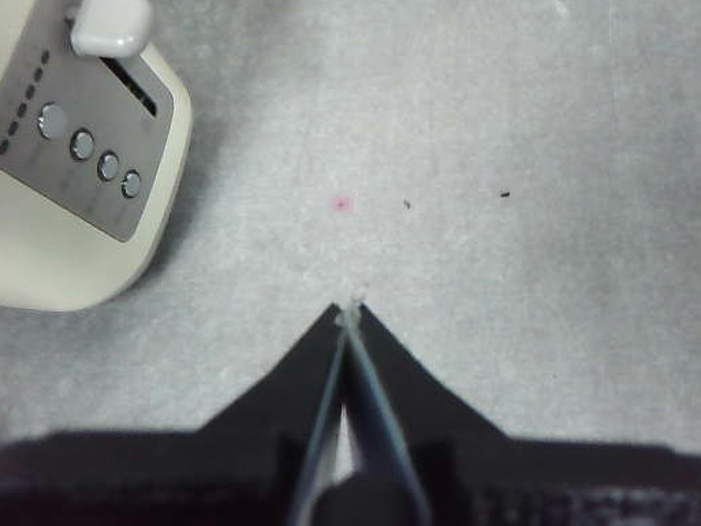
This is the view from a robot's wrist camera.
sideways alignment to the button near [52, 122] (cm; use signs: + is right) ... -11.6
TCP to the button near [52, 122] along tool axis (cm) ... 11.4
